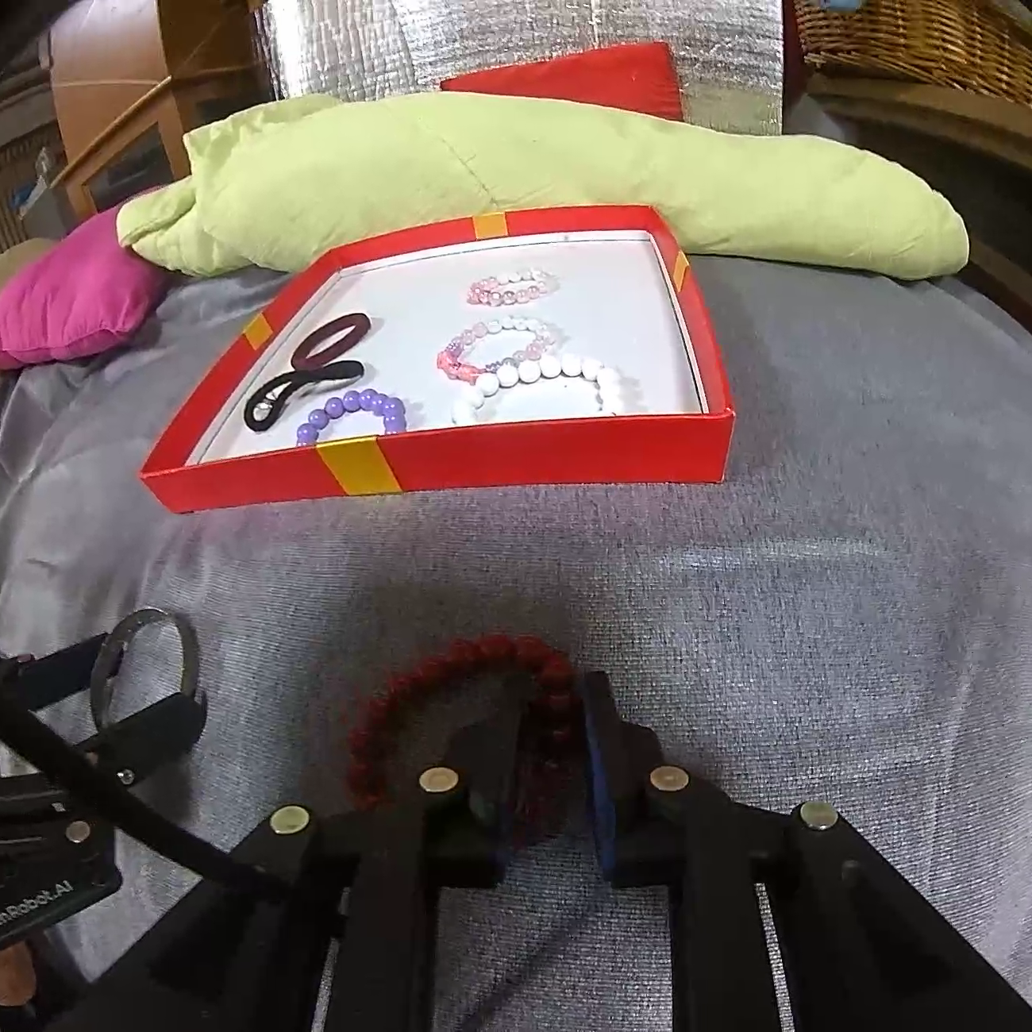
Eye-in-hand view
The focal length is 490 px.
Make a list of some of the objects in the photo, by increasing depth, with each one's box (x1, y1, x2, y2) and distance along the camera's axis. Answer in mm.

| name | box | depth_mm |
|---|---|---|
| purple bead bracelet | [297, 388, 407, 446] | 194 |
| white bead bracelet | [452, 354, 626, 426] | 198 |
| pink bead bracelet | [436, 317, 556, 384] | 213 |
| black hair clip | [244, 360, 364, 433] | 230 |
| maroon hair tie | [291, 313, 372, 372] | 251 |
| pink bead bracelet | [467, 269, 556, 307] | 263 |

